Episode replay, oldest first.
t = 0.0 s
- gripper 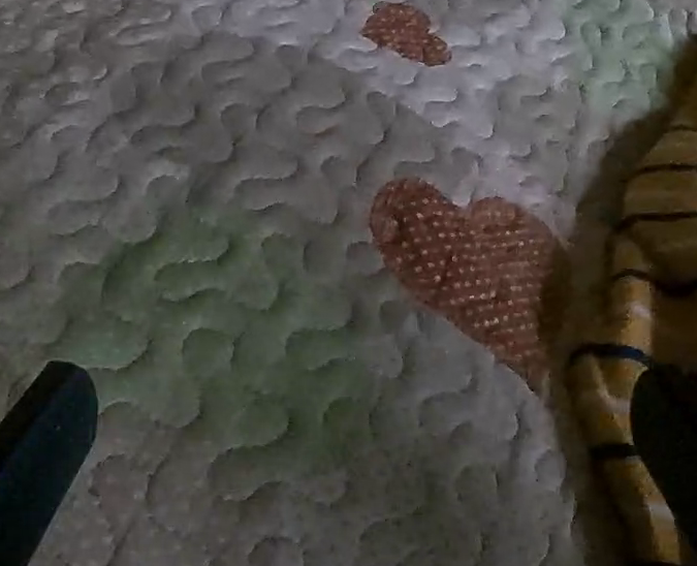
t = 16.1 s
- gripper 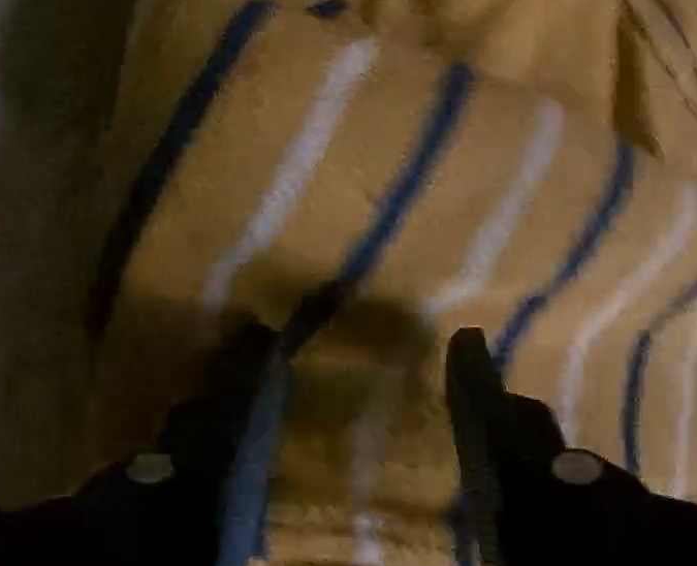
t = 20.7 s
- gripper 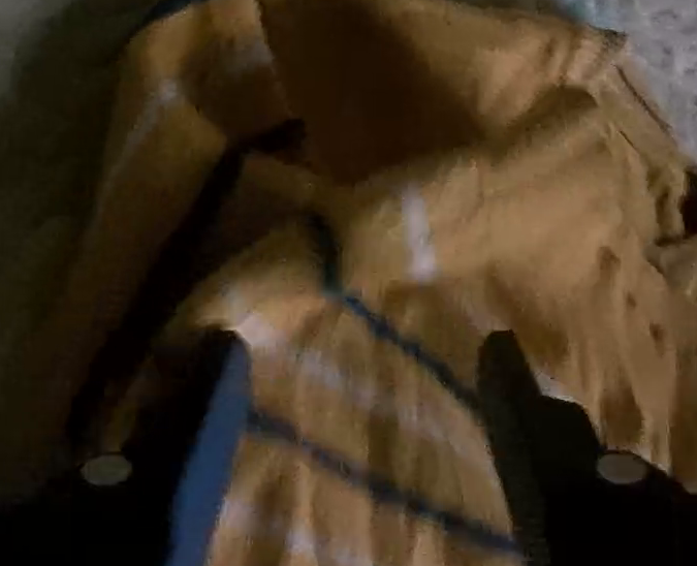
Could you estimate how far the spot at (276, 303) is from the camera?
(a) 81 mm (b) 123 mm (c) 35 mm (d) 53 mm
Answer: (b)
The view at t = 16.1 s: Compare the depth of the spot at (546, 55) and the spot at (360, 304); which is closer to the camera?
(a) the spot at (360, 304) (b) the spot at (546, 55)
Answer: (a)
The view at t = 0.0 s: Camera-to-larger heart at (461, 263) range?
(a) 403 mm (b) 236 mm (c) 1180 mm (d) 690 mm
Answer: (b)
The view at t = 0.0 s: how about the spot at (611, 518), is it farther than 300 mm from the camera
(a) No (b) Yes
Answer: (a)
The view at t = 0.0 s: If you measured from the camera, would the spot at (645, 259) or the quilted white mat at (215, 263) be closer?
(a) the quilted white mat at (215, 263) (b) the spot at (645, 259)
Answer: (a)
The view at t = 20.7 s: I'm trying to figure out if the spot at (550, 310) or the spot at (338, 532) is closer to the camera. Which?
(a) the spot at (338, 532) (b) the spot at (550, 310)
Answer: (a)
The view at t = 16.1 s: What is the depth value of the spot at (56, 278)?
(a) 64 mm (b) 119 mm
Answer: (b)
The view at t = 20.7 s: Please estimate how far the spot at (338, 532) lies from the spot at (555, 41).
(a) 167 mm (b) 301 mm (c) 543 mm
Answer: (a)
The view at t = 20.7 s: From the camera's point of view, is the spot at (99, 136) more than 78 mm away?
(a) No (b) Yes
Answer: (b)
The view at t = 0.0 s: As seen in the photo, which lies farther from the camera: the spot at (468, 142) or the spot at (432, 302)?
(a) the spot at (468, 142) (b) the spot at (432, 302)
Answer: (a)
